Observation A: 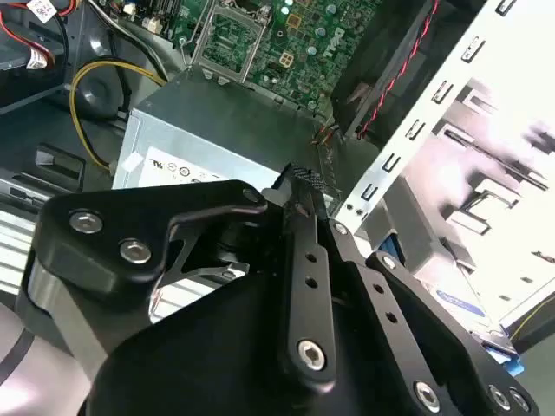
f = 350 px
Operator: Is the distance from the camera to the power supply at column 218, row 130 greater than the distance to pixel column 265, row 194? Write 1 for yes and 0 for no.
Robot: 1
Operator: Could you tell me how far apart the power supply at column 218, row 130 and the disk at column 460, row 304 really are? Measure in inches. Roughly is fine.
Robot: 11 in
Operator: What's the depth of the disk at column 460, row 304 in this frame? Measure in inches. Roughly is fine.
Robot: 13 in
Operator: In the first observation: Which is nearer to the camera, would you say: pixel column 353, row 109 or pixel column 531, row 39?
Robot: Pixel column 353, row 109
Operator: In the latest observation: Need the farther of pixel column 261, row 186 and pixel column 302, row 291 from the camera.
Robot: Pixel column 261, row 186
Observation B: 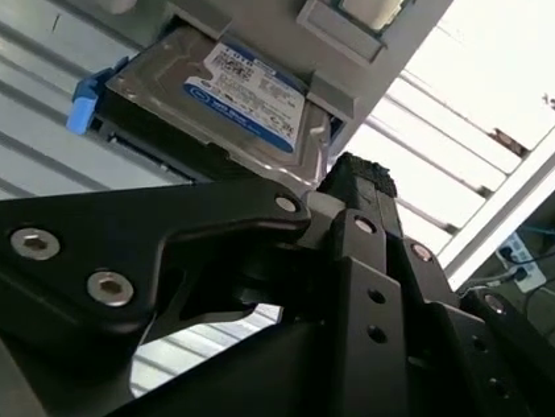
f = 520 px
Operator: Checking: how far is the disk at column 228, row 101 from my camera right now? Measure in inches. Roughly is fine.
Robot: 10 in
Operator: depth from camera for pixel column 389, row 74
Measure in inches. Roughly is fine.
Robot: 13 in
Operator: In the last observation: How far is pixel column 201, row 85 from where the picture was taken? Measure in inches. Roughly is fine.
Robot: 10 in
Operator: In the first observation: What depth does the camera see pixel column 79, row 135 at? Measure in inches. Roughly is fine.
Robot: 12 in
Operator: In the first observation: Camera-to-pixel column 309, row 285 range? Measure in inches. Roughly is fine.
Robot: 4 in
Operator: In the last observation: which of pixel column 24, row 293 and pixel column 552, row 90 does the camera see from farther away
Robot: Pixel column 552, row 90
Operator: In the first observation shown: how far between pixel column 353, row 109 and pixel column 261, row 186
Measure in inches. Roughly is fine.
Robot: 3 in
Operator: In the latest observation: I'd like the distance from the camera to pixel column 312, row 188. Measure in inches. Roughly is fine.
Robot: 9 in
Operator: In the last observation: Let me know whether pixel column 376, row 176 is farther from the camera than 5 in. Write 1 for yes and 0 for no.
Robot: 1
